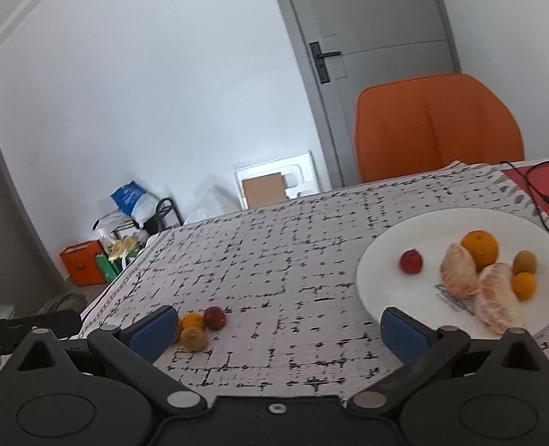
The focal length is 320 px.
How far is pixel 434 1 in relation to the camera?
1.250 m

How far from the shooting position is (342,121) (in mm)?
1664

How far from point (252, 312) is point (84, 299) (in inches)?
94.34

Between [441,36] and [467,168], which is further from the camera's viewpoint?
[441,36]

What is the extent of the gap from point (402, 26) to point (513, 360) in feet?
5.933

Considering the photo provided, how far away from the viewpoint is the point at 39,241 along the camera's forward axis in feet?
7.462

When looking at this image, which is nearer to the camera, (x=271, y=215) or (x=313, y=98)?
(x=271, y=215)

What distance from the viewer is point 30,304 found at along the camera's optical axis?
6.817ft

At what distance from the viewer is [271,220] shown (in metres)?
0.545

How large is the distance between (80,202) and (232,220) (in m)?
2.150

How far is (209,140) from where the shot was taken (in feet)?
6.042

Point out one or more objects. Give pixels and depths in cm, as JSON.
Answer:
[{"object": "white plate", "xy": [396, 288], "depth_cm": 28.6}, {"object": "small orange", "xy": [524, 285], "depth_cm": 20.7}, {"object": "kiwi", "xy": [525, 262], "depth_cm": 22.2}, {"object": "red plum", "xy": [411, 261], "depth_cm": 29.7}]

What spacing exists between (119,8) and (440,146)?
1982 mm

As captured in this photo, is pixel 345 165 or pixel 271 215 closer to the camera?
pixel 271 215

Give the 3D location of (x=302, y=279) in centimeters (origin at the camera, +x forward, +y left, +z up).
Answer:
(35.7, -3.2, -6.5)

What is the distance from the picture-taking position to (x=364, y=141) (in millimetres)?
713

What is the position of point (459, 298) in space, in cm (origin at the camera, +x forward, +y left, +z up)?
(24.8, -16.9, -6.8)

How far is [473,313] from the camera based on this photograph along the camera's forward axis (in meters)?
0.228
